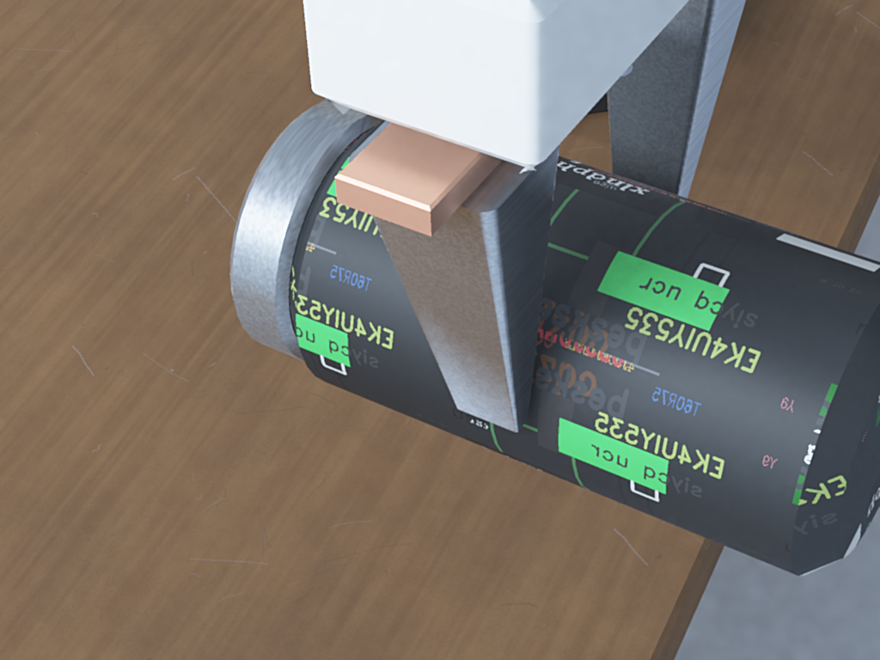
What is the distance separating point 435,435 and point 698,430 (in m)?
0.292

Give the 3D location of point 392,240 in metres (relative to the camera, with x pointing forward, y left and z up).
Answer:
(0.313, 0.008, 0.015)

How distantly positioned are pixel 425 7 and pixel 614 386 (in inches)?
3.87

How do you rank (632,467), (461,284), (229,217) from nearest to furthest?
1. (461,284)
2. (632,467)
3. (229,217)

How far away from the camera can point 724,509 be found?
0.341 meters

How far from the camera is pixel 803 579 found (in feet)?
4.701

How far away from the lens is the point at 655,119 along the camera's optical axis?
37.6cm

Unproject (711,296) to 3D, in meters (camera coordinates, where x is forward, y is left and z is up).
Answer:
(0.339, -0.050, 0.006)

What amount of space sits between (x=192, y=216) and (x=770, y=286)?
0.401 metres

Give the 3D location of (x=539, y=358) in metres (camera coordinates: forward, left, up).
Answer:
(0.349, -0.019, -0.005)

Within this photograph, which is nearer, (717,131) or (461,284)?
(461,284)

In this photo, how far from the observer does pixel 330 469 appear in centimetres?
61.5

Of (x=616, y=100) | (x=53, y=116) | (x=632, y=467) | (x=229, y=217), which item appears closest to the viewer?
(x=632, y=467)

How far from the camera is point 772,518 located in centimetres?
33.6

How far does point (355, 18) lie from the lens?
28.1 cm

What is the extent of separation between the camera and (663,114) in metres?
0.374

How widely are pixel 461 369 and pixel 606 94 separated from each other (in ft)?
1.346

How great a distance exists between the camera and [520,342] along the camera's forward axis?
33.0cm

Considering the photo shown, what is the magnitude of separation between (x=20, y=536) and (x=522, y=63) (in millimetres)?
376

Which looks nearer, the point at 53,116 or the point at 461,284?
the point at 461,284

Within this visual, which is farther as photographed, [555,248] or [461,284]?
[555,248]

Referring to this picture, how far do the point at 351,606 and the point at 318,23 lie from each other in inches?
12.55

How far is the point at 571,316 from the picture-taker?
1.136 ft
